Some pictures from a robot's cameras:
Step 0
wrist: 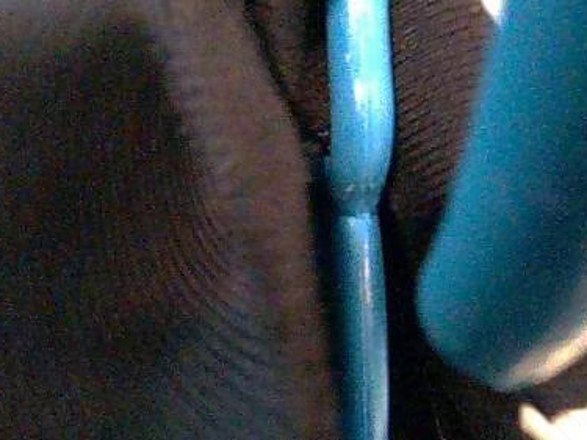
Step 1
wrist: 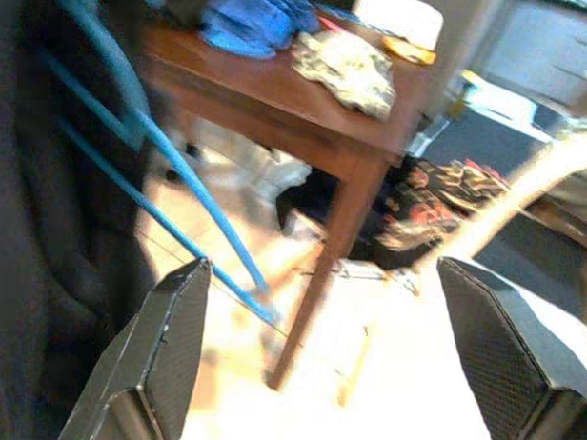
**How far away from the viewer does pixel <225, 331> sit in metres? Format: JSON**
{"result_m": 1.024}

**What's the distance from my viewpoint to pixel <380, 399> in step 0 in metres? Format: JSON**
{"result_m": 0.069}

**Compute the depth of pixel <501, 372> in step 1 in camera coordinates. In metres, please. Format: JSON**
{"result_m": 0.080}

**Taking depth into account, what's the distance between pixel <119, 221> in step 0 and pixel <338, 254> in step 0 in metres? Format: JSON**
{"result_m": 0.023}

